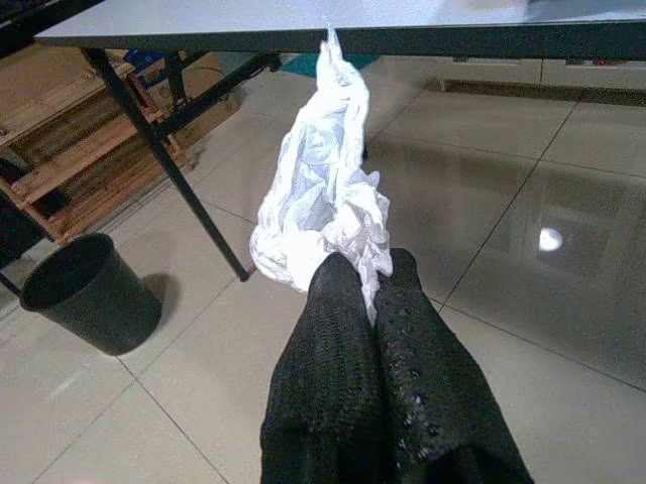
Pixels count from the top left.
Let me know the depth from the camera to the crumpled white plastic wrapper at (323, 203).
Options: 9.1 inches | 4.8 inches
4.8 inches
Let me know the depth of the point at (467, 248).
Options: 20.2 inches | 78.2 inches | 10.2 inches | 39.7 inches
39.7 inches
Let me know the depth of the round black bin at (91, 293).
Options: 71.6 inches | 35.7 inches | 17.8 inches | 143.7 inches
35.7 inches
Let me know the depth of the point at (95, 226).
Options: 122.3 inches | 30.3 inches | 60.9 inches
60.9 inches
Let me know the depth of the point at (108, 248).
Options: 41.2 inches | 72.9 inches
41.2 inches
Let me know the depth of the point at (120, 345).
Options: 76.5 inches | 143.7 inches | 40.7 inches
40.7 inches
